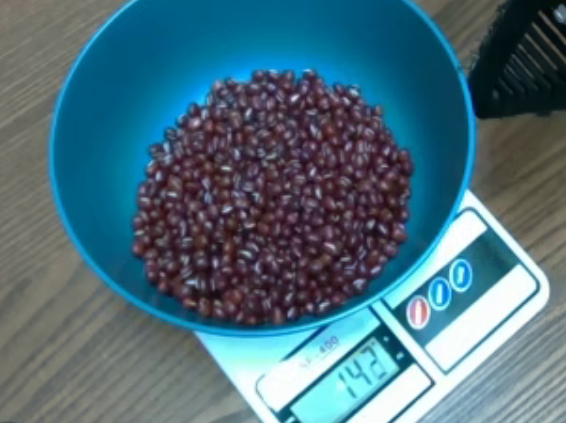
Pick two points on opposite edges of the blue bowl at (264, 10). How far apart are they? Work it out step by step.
Real size ≈ 16.8 cm
Edge pixels: (59, 206), (465, 81)
Apparent size = √((465 - 59)² + (206 - 81)²) = 425 px
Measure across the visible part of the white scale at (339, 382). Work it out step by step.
Real size ≈ 15.2 cm
Edge pixels: (260, 418), (503, 229)
Apparent size = √((503 - 260)² + (418 - 229)²) = 308 px
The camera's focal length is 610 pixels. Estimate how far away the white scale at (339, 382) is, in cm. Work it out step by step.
Depth = focal length · real size / apparent size = 610 · 15.2 / 308 = 30.1 cm
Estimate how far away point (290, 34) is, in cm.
30.3
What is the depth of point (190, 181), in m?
0.29
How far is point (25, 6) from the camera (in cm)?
38.8
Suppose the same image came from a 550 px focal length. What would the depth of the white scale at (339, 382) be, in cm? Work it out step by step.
Depth = focal length · real size / apparent size = 550 · 15.2 / 308 = 27.1 cm
